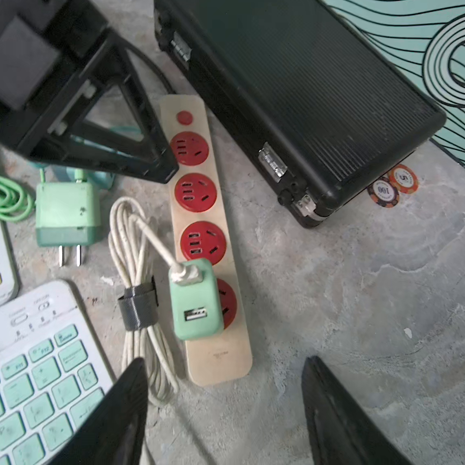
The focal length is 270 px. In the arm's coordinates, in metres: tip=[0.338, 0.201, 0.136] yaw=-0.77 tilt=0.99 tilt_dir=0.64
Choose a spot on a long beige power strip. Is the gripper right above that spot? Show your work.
Long beige power strip: pixel (218, 357)
Where the gripper would land: (180, 377)
Error right in the picture ≈ 0.022 m
Error up in the picture ≈ 0.012 m
Picture right, in the arm's axes = (cos(yaw), sin(yaw)) = (cos(-0.77), sin(-0.77)) = (0.718, -0.696)
Picture up, in the arm's axes = (-sin(yaw), cos(yaw)) = (0.696, 0.718)
Move = error right * picture right + error up * picture up = 0.022 * (0.718, -0.696) + 0.012 * (0.696, 0.718) = (0.024, -0.007) m
New position = tip + move = (0.338, 0.201) + (0.024, -0.007) = (0.362, 0.194) m
Length of the move = sqrt(0.024^2 + (-0.007)^2) = 0.025 m
Lined up (within 0.02 m)? 0.025 >= 0.02, so no
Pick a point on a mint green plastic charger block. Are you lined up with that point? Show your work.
Mint green plastic charger block: pixel (195, 302)
Where the gripper would land: (180, 377)
Error right in the picture ≈ -0.002 m
Error up in the picture ≈ 0.034 m
Picture right, in the arm's axes = (cos(yaw), sin(yaw)) = (cos(-0.77), sin(-0.77)) = (0.718, -0.696)
Picture up, in the arm's axes = (-sin(yaw), cos(yaw)) = (0.696, 0.718)
Move = error right * picture right + error up * picture up = -0.002 * (0.718, -0.696) + 0.034 * (0.696, 0.718) = (0.022, 0.026) m
New position = tip + move = (0.338, 0.201) + (0.022, 0.026) = (0.360, 0.227) m
Length of the move = sqrt(0.022^2 + 0.026^2) = 0.034 m
Lined up (within 0.02 m)? 0.034 >= 0.02, so no
